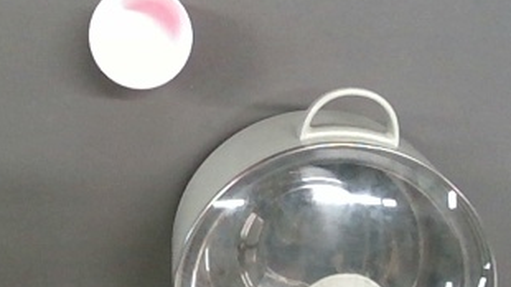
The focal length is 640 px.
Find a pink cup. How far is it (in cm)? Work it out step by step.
Pixel: (139, 35)
Edges: (103, 73), (176, 0)
Span in pixels = sqrt((176 - 103)^2 + (73 - 0)^2) = 103 px
Actual span ≈ 8.1 cm
Depth = focal length * actual span / span in pixels = 640 * 8.1 / 103 = 50.3 cm
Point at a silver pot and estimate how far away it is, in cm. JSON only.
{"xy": [335, 282], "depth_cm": 43.4}
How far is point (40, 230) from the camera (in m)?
0.59
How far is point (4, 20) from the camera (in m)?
0.54
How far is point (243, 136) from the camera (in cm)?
52.2
